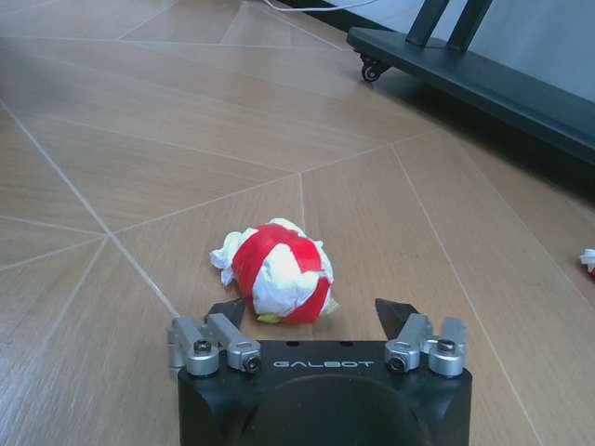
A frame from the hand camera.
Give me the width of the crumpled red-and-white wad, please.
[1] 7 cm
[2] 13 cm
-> 1
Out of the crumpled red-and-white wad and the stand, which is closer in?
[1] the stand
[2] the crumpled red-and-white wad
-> 2
